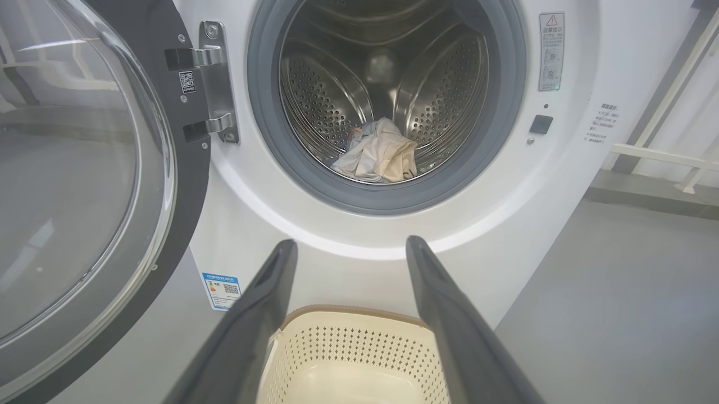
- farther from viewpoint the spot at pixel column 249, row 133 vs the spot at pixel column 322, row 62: The spot at pixel column 322, row 62
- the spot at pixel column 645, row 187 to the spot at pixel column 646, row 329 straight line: 35 in
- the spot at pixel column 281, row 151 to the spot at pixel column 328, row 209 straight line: 4 in
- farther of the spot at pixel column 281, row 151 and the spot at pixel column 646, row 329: The spot at pixel column 646, row 329
